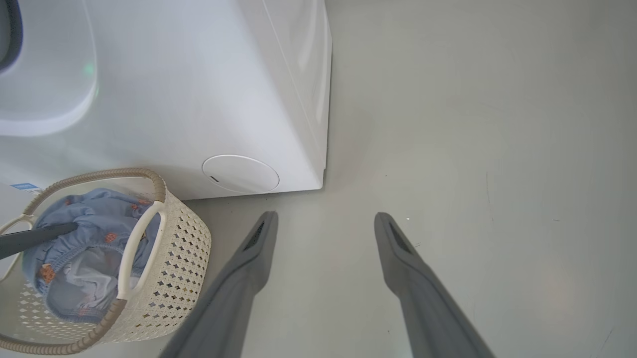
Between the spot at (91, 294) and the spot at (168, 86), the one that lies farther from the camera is the spot at (91, 294).
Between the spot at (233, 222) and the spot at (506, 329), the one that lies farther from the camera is the spot at (233, 222).
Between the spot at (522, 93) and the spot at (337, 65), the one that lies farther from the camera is the spot at (337, 65).
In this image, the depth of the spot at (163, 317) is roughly 11 inches.
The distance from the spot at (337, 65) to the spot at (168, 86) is 16 inches.
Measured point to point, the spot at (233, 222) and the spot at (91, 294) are 8 inches apart.
